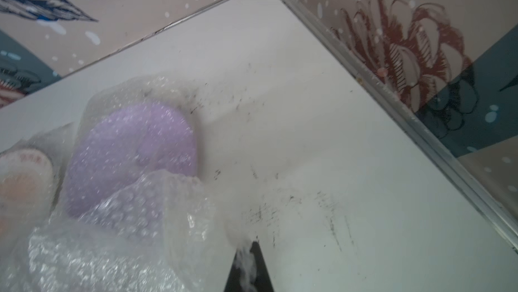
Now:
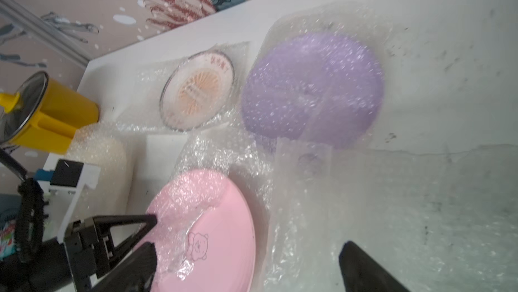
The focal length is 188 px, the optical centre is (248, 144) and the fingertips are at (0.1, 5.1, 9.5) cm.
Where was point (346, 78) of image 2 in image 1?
[168, 138]
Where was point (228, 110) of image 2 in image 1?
[48, 216]
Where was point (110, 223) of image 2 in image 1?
out of view
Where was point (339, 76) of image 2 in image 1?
[162, 138]
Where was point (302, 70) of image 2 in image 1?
[127, 143]
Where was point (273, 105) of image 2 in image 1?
[101, 191]
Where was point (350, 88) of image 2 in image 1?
[171, 148]
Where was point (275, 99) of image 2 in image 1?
[103, 183]
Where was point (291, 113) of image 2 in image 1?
[123, 192]
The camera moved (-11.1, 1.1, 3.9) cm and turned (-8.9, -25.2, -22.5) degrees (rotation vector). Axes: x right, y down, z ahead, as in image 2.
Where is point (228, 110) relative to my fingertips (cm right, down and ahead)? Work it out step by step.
Same point in image 1: (48, 216)
Lens distortion: small
Without the rotation = (48, 216) rotated by (8.9, 25.2, 22.5) degrees = (171, 125)
Parallax in x = 171 - 228 = -57 px
Pixels from centre = 171 - 248 = -77 px
Depth = (focal length * move right - pixels from centre * move ahead) / parallax = (188 * (-11.1) - (-77) * 3.9) / (-57) = (-2086.8 - (-300.3)) / (-57) = -1786.5 / (-57) = 31.3 cm
Right of the camera ≈ -3.2 cm
Down from the camera ≈ -5.2 cm
From the fingertips = (right, down, depth) - fingertips = (-3.2, -5.2, 31.3) - (0.1, 5.1, 9.5) = (-3.3, -10.3, 21.8) cm
Is that point where the fingertips would close? no
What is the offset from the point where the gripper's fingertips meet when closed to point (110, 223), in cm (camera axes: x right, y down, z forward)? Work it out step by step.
Same point in image 1: out of view, so can't triangulate
Depth by eye ≈ 25.6 cm
Right of the camera ≈ -18.7 cm
Down from the camera ≈ 10.1 cm
From the fingertips = (right, down, depth) - fingertips = (-18.7, 10.1, 25.6) - (0.1, 5.1, 9.5) = (-18.8, 5.0, 16.1) cm
Is that point where the fingertips would close? no
